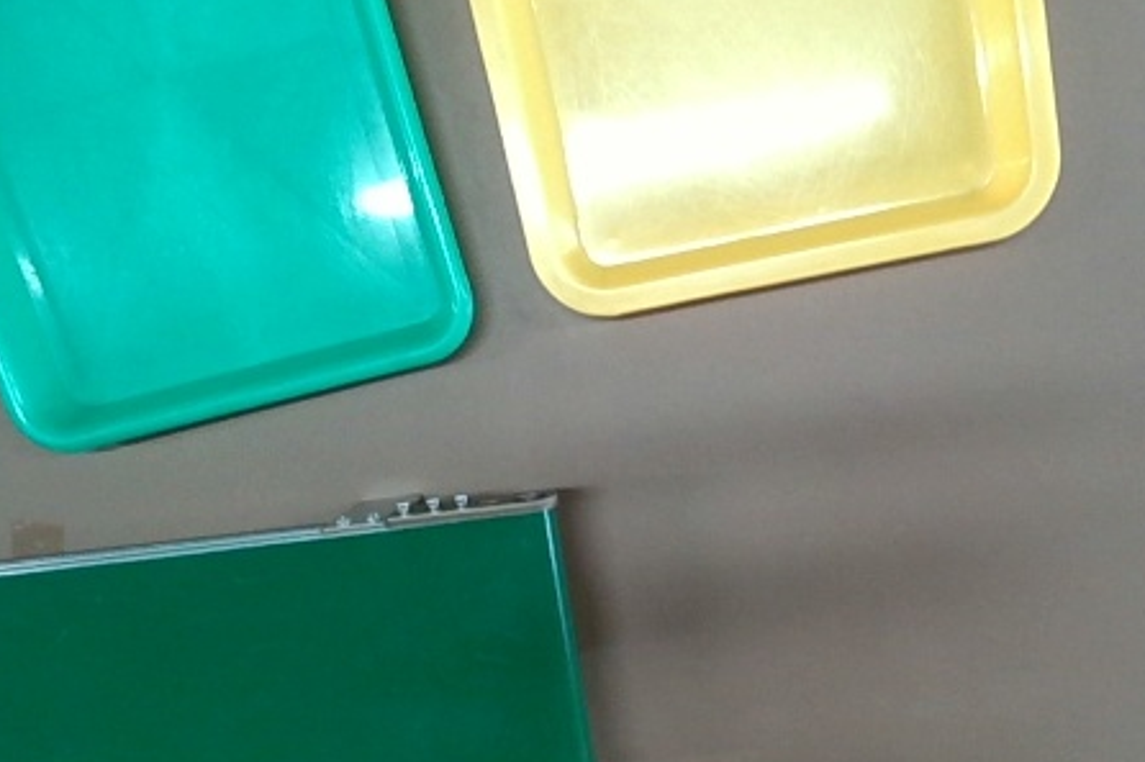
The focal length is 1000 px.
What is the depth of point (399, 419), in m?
0.541
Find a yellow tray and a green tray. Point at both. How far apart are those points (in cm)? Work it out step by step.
Yellow tray: pixel (766, 85), depth ≈ 49.9 cm
Green tray: pixel (155, 119), depth ≈ 50.4 cm
Gap in the image plane ≈ 31.3 cm
Depth gap = 50.4 − 49.9 = 0.5 cm
Distance = √(gap in the image plane² + depth gap²) = √(31.3² + 0.5²) = 31.3 cm
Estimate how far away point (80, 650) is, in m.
0.497
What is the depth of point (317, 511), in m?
0.553
